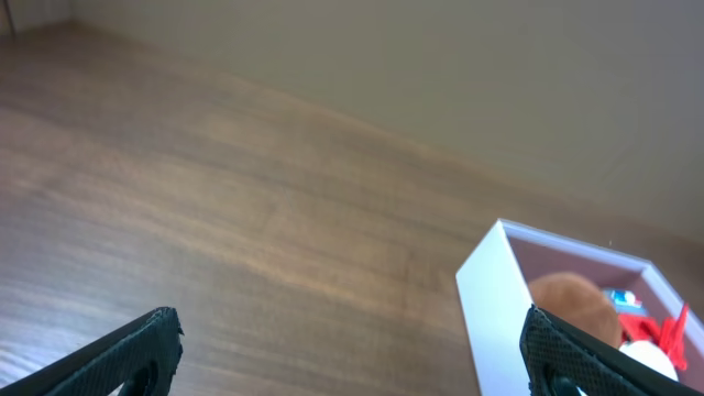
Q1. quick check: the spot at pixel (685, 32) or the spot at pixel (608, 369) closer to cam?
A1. the spot at pixel (608, 369)

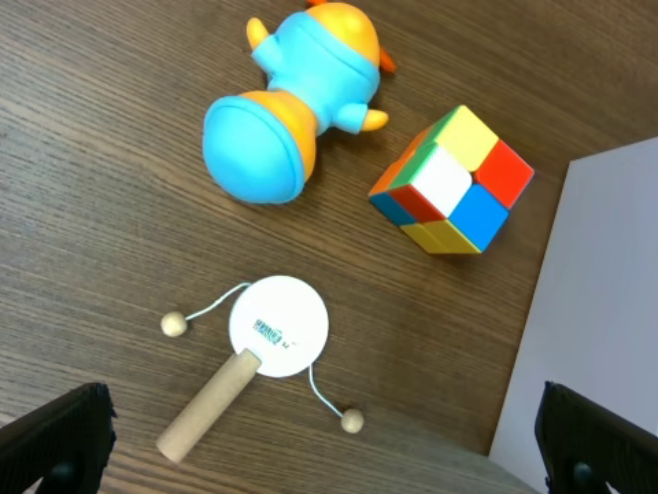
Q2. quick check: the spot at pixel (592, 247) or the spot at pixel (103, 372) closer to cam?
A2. the spot at pixel (103, 372)

